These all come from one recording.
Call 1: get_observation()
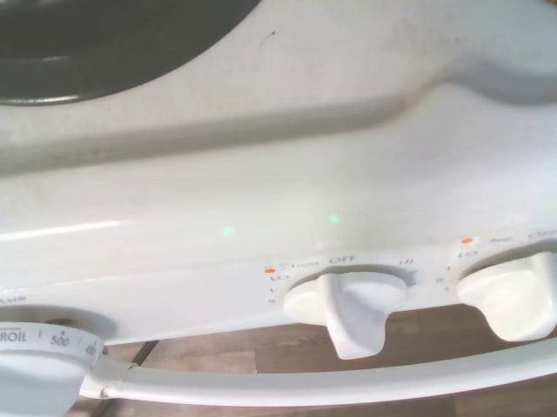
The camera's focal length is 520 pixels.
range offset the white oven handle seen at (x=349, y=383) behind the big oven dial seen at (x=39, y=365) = 102 millimeters
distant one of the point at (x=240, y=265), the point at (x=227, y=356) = the point at (x=227, y=356)
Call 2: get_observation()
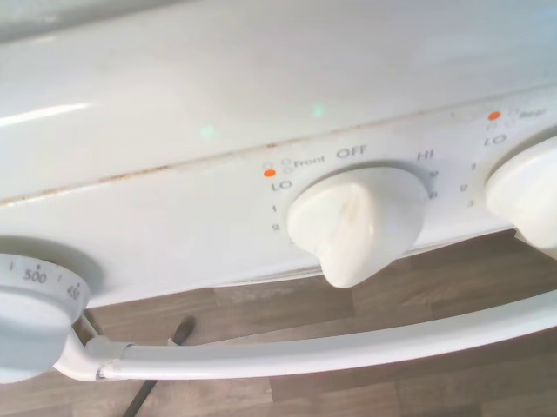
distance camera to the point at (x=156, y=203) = 168 millimeters
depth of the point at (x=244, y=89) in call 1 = 165 millimeters
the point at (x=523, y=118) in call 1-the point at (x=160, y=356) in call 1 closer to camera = the point at (x=523, y=118) in call 1
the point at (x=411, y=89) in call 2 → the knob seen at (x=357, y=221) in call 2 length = 43 millimeters
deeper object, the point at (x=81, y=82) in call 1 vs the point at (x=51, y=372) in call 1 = the point at (x=51, y=372) in call 1
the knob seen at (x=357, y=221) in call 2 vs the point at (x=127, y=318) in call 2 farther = the point at (x=127, y=318) in call 2
